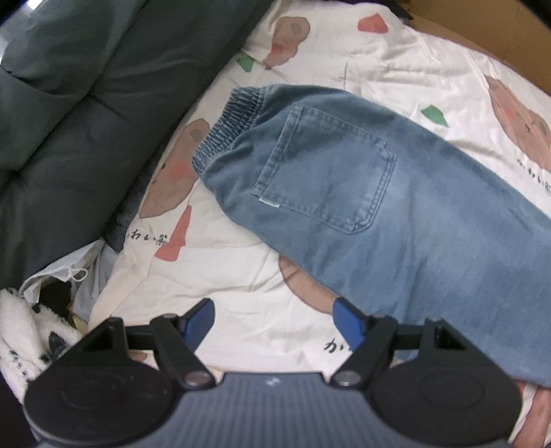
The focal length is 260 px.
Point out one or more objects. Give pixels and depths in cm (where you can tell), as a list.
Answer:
- elastic waistband (227,124): 34.4 cm
- dark grey quilt (69,103)
- white fluffy cloth (20,330)
- bedsheet (223,268): 35.4 cm
- jeans (378,192): 29.5 cm

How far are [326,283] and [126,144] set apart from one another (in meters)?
0.41

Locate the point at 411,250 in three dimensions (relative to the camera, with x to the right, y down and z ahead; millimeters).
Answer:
(167, 10, 276)

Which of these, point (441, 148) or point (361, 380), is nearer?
point (361, 380)

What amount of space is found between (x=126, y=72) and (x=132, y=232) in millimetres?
290

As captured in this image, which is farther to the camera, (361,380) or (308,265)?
(308,265)

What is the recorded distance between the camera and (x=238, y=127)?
13.62 inches

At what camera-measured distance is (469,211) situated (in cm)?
26.6

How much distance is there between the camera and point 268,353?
31.0 centimetres

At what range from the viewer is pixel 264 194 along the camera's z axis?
334mm

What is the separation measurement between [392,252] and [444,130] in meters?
0.23

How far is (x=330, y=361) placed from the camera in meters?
0.29

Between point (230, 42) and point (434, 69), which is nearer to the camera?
point (434, 69)

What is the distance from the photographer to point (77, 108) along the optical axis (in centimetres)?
28.7

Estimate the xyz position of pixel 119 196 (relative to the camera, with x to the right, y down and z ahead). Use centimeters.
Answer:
(-30.4, -8.8, 43.1)

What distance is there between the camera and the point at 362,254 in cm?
29.2

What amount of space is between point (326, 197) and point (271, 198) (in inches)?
2.80

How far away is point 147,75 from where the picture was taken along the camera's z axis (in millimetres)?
338
